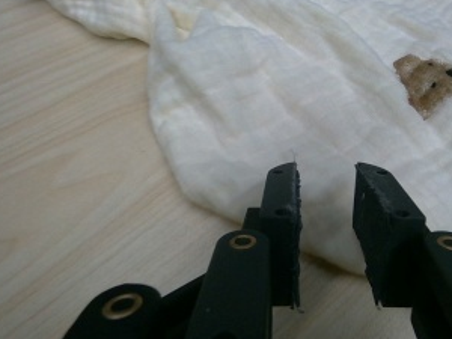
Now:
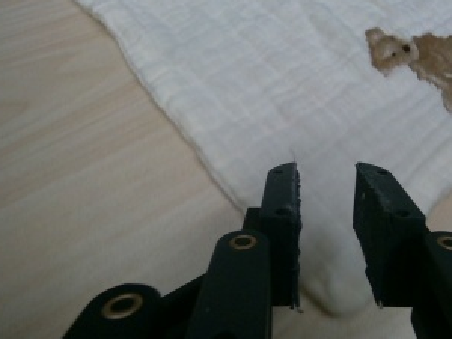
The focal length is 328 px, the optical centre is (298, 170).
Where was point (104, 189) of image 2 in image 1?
out of view
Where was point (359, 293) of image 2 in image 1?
out of view
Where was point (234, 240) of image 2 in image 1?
on the gripper
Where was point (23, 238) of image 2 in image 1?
out of view
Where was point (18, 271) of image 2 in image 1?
out of view
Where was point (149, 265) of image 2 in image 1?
out of view
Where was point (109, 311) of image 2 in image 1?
on the gripper
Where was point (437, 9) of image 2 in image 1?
out of view
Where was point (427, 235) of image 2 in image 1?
on the gripper
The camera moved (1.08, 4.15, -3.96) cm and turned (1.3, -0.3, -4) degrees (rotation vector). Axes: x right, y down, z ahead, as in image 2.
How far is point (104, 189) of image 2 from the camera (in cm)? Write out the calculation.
Match in image 1: out of view, so can't triangulate
Depth ≈ 13.8 cm
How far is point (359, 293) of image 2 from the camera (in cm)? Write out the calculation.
Match in image 1: out of view, so can't triangulate
Depth ≈ 12.5 cm
